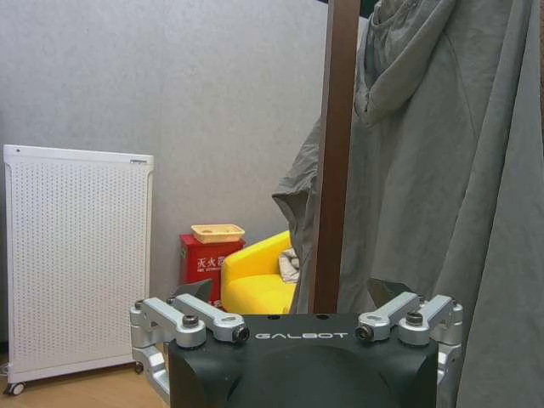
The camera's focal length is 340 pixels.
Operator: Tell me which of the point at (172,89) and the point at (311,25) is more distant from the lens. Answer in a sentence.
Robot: Between the point at (172,89) and the point at (311,25), the one lying at greater depth is the point at (311,25).
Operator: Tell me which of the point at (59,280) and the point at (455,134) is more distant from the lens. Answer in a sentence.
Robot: Between the point at (59,280) and the point at (455,134), the one lying at greater depth is the point at (59,280).
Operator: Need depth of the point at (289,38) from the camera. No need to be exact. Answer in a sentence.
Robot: The depth of the point at (289,38) is 2.2 m.
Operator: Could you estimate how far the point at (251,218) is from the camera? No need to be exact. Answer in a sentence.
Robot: The point at (251,218) appears at a camera distance of 2.2 m.
